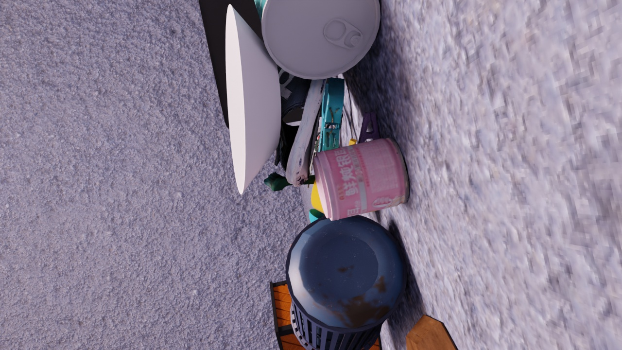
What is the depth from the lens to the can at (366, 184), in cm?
42.3
